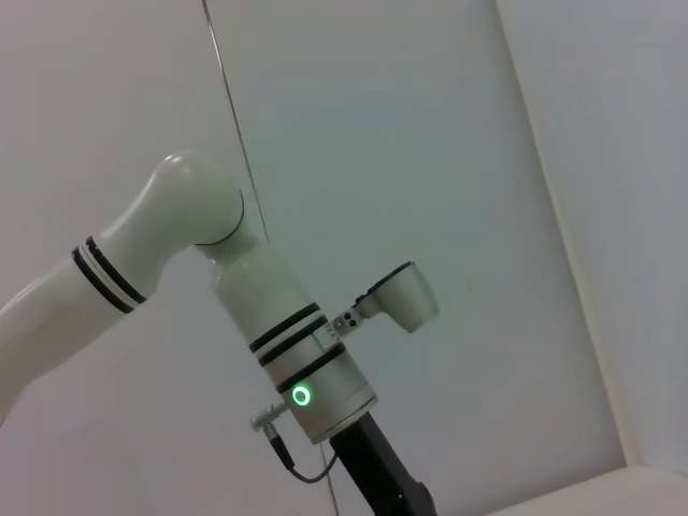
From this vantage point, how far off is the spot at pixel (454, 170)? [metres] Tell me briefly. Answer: Measured from the camera, the spot at pixel (454, 170) is 0.841 m away.
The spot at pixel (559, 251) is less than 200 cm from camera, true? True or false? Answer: True
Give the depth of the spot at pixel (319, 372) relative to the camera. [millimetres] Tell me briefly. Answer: The depth of the spot at pixel (319, 372) is 448 mm.
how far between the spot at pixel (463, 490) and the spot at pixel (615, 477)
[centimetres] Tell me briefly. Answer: From the spot at pixel (463, 490) to the spot at pixel (615, 477) it is 19.0 cm.
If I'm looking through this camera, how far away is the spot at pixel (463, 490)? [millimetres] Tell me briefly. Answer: The distance between the lens and the spot at pixel (463, 490) is 840 mm.
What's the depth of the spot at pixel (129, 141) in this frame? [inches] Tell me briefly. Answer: Seen from the camera, the spot at pixel (129, 141) lies at a depth of 31.1 in.
